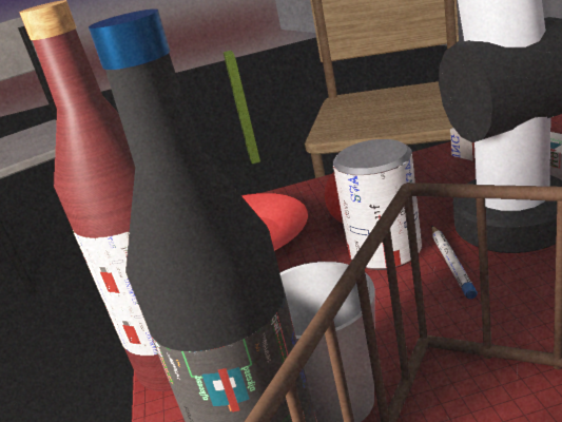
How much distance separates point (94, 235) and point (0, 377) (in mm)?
1596

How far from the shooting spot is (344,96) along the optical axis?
1.965 metres

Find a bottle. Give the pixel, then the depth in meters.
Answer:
[206, 281], 0.279 meters

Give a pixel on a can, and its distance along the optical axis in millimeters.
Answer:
(371,192), 549 millimeters

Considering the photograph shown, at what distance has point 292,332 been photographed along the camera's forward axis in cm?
33.2

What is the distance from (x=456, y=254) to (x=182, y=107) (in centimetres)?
39.0

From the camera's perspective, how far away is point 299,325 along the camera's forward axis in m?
0.455

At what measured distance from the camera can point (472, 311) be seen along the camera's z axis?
0.508 m

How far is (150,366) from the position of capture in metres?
0.489

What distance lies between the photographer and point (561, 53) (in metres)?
0.510

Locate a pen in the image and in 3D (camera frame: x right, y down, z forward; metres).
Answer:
(454,264), at (0.161, 0.049, 0.557)

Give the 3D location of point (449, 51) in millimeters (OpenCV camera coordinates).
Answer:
(149, -141, 542)

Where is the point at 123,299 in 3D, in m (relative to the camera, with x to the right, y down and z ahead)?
(-0.119, 0.067, 0.458)

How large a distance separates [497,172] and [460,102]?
0.074 meters

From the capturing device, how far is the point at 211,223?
0.281 meters

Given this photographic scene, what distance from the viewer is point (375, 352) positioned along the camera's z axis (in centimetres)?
37.5
